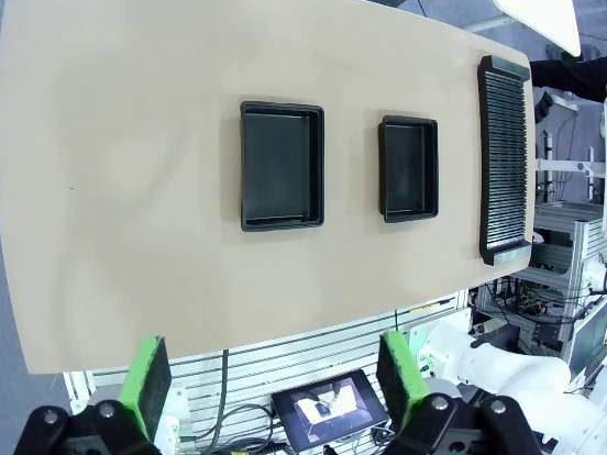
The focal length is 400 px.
> Tell me the move, in the camera's own directions (left/right, up/down, forward/back), that brings the black tray seen at column 280, row 134 to where the long black ribbed rack seen at column 500, row 78 is.
[A] 523 mm to the right, then 200 mm up, then 174 mm forward
[B] 523 mm to the left, then 200 mm down, then 174 mm forward
[C] 523 mm to the left, then 200 mm up, then 174 mm forward
[D] 523 mm to the right, then 200 mm down, then 174 mm forward
[A] 523 mm to the right, then 200 mm up, then 174 mm forward
> In the robot's view, is the black tray seen at column 280, row 134 wider than 82 mm?
[A] Yes
[B] No
[A] Yes
